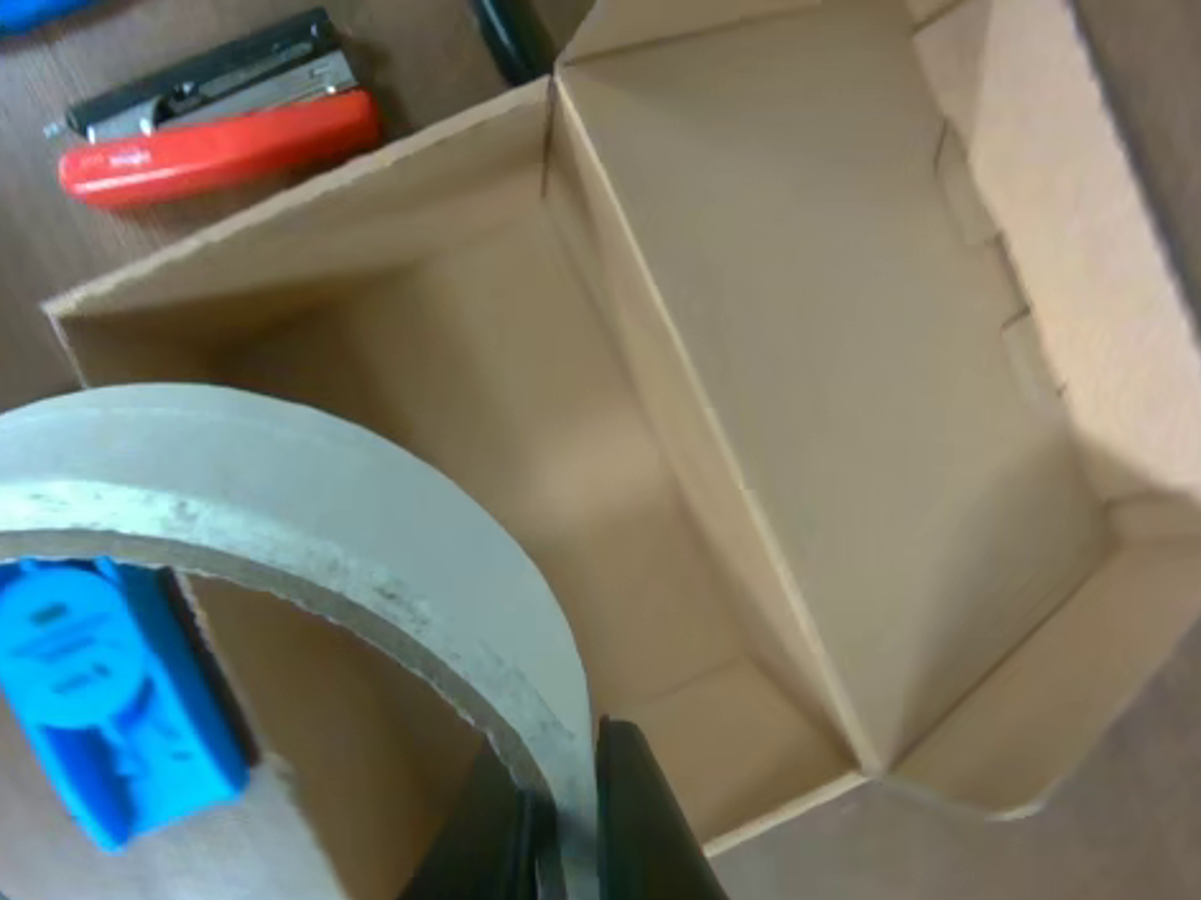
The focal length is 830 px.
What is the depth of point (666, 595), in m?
0.304
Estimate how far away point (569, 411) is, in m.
0.299
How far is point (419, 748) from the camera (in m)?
0.297
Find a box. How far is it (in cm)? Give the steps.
Location: (743, 294)
Edge pixels: (518, 89), (898, 785)
Span in the image = √((898 − 518)² + (785 − 89)²) = 793 px
Actual span ≈ 19.7 cm
Depth = focal length × actual span / span in the image = 830 × 19.7 / 793 = 20.6 cm
